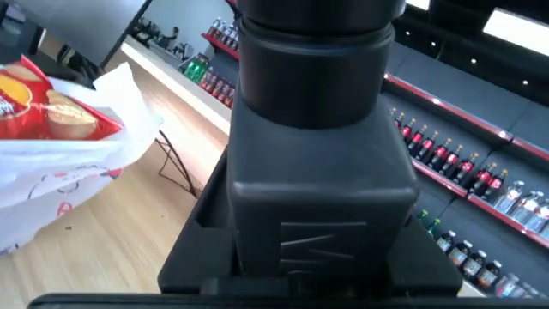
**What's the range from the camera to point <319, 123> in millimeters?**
63 millimetres or so.

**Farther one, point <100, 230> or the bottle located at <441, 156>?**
Looks like the bottle located at <441, 156>.

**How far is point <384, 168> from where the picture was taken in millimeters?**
58 millimetres or so.

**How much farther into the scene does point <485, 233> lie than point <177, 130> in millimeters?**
Roughly 985 millimetres.

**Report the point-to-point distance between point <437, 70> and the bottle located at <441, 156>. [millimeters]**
About 530 millimetres apart.

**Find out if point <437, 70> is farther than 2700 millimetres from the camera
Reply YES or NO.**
NO.

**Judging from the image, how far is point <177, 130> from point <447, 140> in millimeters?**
Straight line: 1576 millimetres.

